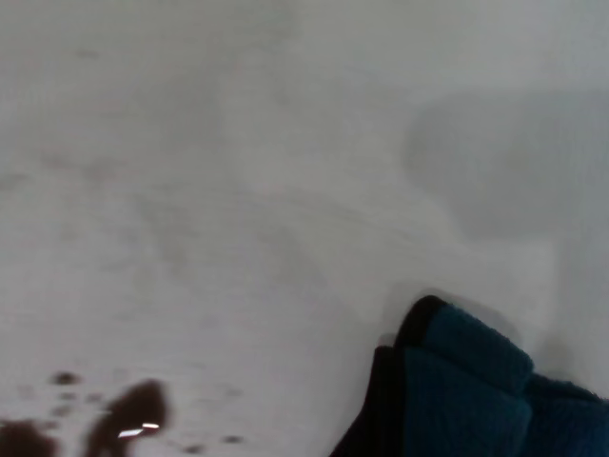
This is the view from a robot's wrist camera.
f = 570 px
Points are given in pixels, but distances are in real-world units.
[request] How much is the distance from the spot at pixel x=317, y=62 to the spot at pixel x=20, y=15?
[reply] 11.2 cm.
[request] how far away is the spot at pixel x=317, y=62 from the camera in this shot
[reply] 21.6 cm.
[request] Is the spot at pixel x=20, y=15 in excess of 50 cm from the lens? Write 1 for yes and 0 for no.
[reply] 0
[request] Estimate the distance from the camera to the spot at pixel x=8, y=36.
[reply] 21.5 cm.
[request] Depth estimate for the spot at pixel x=188, y=64, please.
[reply] 21.8 cm.
[request] Could you estimate how far the spot at pixel x=169, y=21 is from the camera?
[reply] 21.8 cm.
[request] What is the depth value of the spot at pixel x=576, y=67?
[reply] 22.3 cm.
[request] what is distance of the spot at pixel x=326, y=15 to the camera
[reply] 21.8 cm.
